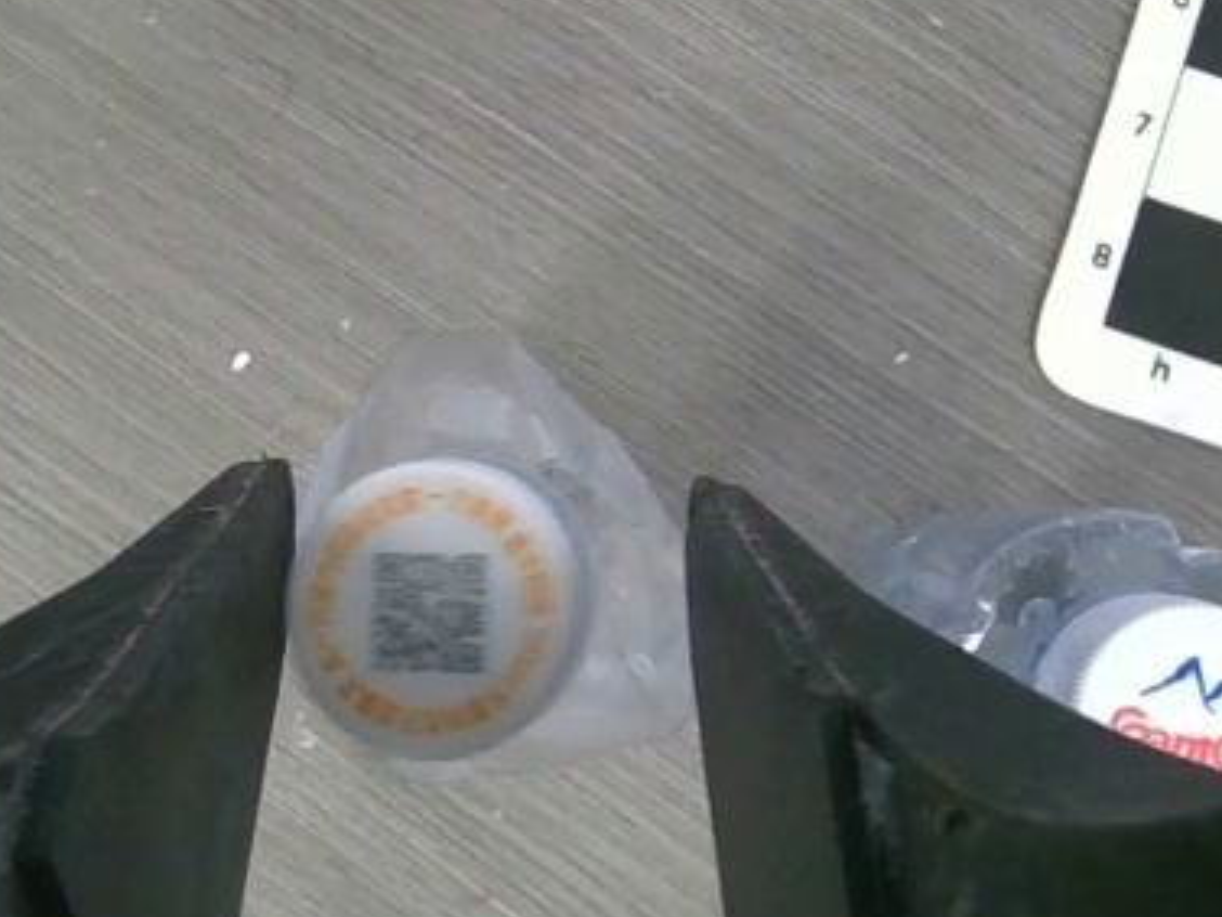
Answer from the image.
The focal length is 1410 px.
[request] To grasp the white cap near [437, 570], what opening width is needed in mm? Format: JSON
[reply] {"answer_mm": 30}
[request] Estimate the camera's range to the white cap near [437, 570]. In mm, please. Format: JSON
[reply] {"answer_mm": 138}
